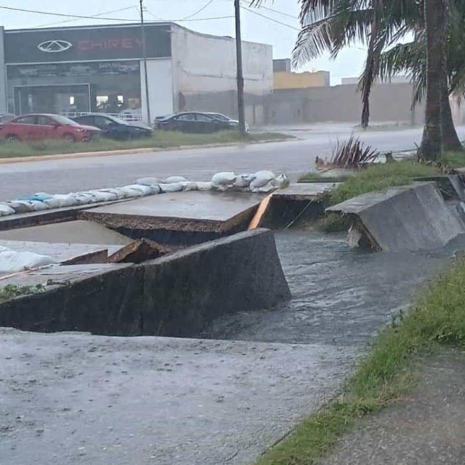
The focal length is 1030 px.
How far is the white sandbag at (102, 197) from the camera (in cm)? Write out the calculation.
Edges: (93, 197), (117, 196)
Real size: about 35.1 cm
Size in pixels = sqrt((117 - 93)^2 + (197 - 196)^2) = 24 px
Distance from the camera = focal length * real size / size in pixels = 1030 * 35.1 / 24 = 1506.4 cm
